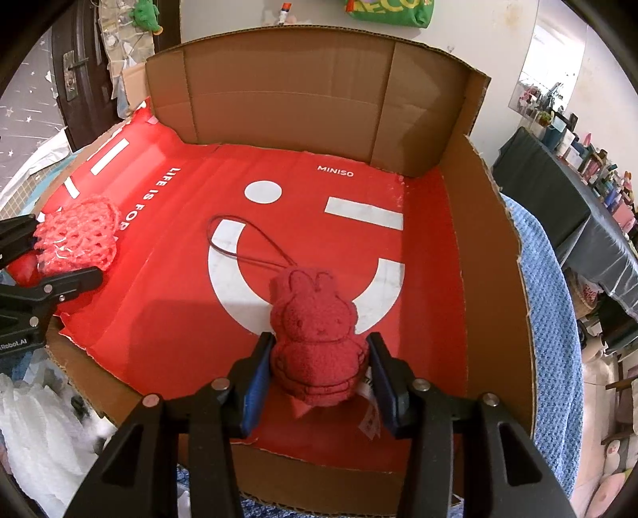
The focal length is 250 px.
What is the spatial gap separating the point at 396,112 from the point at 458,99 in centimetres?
6.1

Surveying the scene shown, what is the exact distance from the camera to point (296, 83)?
0.173 meters

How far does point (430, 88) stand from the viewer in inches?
5.72

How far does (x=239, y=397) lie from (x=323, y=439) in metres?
0.055

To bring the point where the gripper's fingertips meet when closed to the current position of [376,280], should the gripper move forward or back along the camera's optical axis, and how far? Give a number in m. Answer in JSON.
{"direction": "forward", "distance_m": 0.028}

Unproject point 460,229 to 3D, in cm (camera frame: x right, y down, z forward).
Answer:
(9.5, -3.2, 14.3)

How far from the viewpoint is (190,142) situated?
244 millimetres

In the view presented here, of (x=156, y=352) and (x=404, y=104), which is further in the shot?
(x=404, y=104)

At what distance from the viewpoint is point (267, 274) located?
151 mm

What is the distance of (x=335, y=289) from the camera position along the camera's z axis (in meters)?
0.118

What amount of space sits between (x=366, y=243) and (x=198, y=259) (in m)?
0.119

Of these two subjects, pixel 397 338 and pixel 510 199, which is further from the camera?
pixel 510 199

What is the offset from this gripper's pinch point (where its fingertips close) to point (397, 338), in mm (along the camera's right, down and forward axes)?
(44, -1, 6)

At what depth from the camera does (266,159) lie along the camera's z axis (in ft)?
0.735

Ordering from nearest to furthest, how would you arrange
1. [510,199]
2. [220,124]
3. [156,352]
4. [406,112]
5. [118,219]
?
[156,352], [118,219], [406,112], [220,124], [510,199]

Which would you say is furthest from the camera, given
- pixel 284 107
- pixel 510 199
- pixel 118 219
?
pixel 510 199

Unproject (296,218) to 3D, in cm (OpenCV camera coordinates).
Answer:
(-1.8, -4.5, 18.2)

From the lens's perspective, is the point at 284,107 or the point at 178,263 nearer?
the point at 178,263

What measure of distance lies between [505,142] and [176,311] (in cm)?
133.7

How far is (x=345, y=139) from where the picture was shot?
0.212 metres

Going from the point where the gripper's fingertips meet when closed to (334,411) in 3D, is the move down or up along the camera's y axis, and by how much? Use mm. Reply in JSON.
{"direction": "down", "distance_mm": 30}

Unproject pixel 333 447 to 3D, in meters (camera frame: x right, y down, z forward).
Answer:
(0.006, 0.082, 0.096)

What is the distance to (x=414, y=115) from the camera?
17.2 centimetres

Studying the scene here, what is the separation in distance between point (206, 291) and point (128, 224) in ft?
0.394

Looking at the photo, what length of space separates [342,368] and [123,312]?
0.144 metres

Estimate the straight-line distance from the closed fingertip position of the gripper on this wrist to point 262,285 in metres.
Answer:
0.050

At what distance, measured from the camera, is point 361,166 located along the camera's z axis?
0.227 meters
